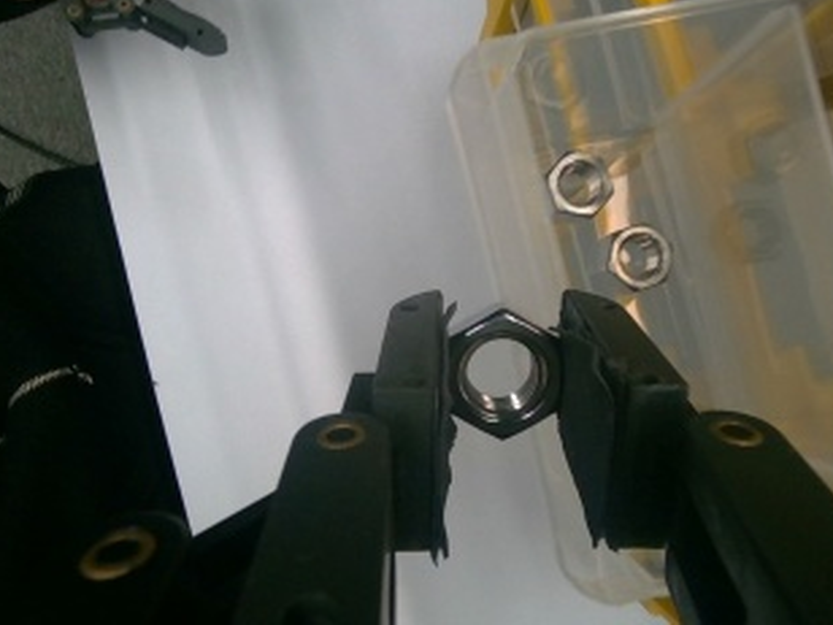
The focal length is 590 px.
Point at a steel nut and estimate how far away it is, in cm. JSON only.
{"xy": [501, 415], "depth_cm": 10.3}
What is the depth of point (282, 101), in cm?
41.0
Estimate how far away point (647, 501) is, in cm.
7.8
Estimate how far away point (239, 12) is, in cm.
41.1
